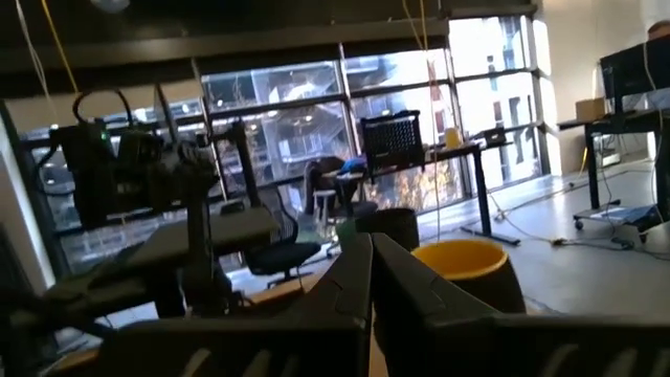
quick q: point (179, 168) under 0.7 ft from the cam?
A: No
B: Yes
A
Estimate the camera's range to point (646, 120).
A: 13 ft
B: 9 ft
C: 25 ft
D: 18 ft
B
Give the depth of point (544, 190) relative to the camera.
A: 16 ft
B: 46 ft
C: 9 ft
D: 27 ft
A
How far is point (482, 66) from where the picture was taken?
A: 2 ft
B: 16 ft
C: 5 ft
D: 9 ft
B
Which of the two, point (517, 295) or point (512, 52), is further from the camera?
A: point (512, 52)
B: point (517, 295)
A
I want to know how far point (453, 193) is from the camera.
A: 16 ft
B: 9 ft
A
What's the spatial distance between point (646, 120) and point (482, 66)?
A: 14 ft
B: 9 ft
B
